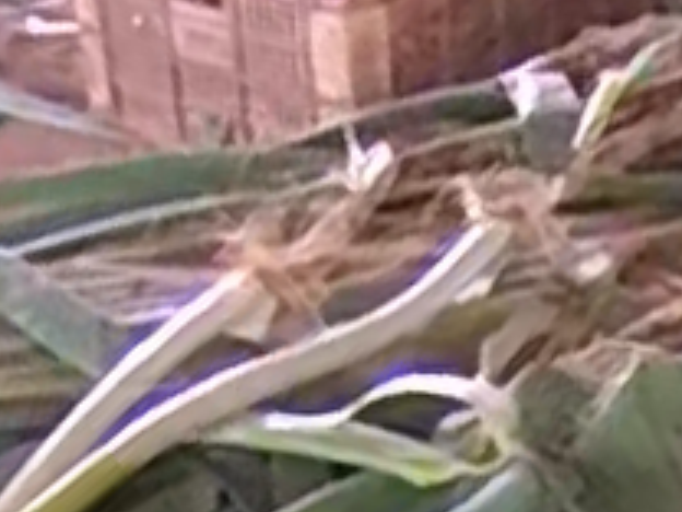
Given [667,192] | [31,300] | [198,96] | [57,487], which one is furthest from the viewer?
[198,96]

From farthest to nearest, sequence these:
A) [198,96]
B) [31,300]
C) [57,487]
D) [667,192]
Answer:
1. [198,96]
2. [667,192]
3. [31,300]
4. [57,487]

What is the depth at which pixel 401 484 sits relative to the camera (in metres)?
0.68

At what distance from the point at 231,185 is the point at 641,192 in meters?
0.23

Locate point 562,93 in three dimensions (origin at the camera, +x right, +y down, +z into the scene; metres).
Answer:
(0.126, -0.092, 1.057)

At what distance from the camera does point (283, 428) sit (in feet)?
2.34

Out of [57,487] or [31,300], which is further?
[31,300]

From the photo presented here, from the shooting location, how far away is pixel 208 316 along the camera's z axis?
0.76 m

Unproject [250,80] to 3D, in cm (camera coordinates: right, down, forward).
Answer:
(-8.2, -15.9, 169.9)

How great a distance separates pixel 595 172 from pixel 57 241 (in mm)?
289

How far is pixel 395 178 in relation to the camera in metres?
0.97

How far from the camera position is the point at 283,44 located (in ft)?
5.50

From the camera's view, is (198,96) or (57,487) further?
(198,96)

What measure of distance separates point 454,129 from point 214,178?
13.7cm

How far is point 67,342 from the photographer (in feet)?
2.50

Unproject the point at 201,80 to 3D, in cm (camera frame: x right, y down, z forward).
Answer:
(-13.1, -16.5, 175.8)

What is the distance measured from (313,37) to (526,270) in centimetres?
83.5

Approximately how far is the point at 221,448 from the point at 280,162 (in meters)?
0.31

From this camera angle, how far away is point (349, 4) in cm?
163.4

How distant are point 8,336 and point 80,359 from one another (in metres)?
0.04

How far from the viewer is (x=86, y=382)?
73.8 centimetres

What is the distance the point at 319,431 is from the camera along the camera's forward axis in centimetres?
70.9
